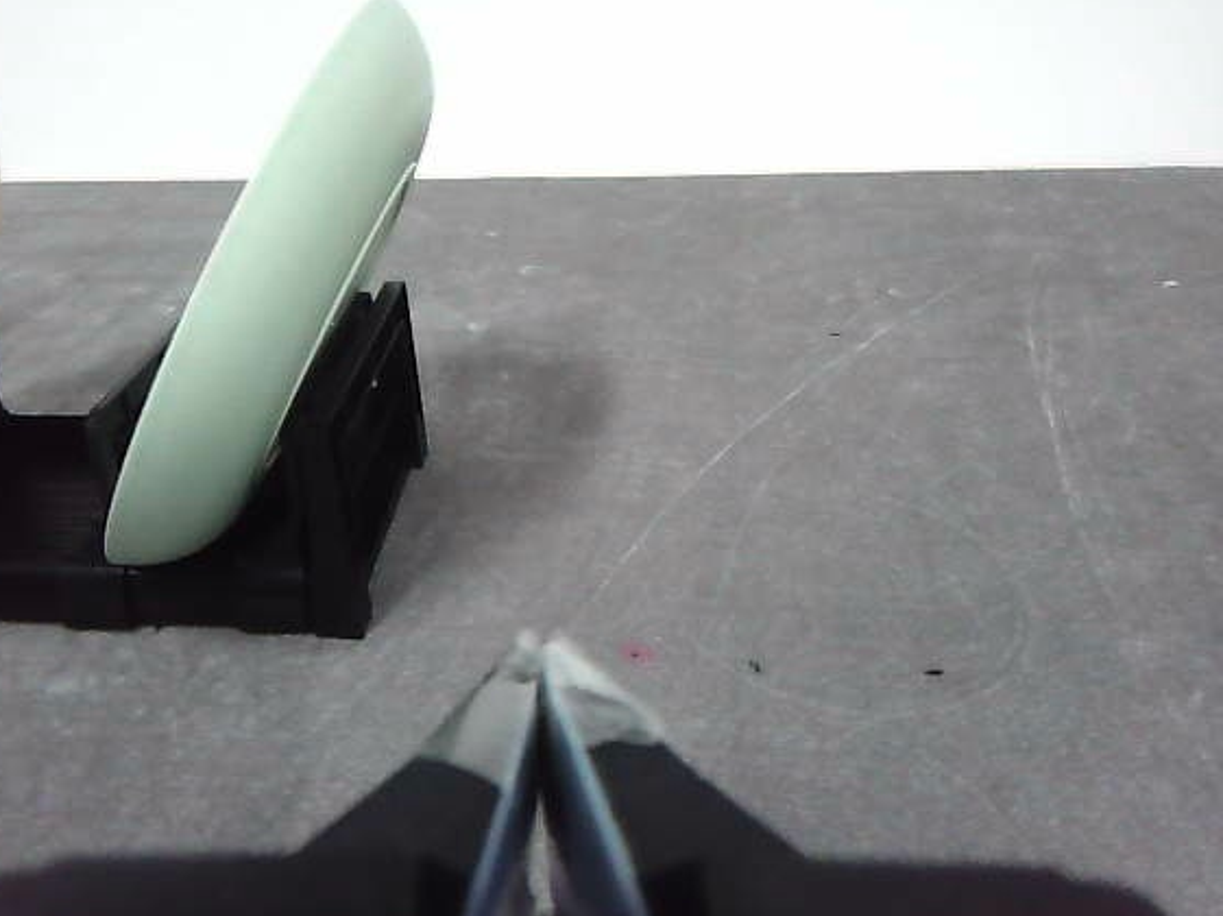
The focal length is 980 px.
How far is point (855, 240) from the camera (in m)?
0.604
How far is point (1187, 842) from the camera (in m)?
0.245
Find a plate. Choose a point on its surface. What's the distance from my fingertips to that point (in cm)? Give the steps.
Where the fingertips would meet: pixel (541, 666), depth ~ 13.4 cm
Plate: pixel (310, 223), depth ~ 24.0 cm
Ahead = object depth - fingertip depth = 24.0 - 13.4 = 10.6 cm
Right of the fingertips ~ -5.6 cm
Down from the fingertips ~ -8.8 cm
Distance = sqrt(ahead**2 + right**2 + down**2) = sqrt(10.6**2 + (-5.6)**2 + (-8.8)**2) = 14.9 cm
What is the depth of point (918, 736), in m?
0.277
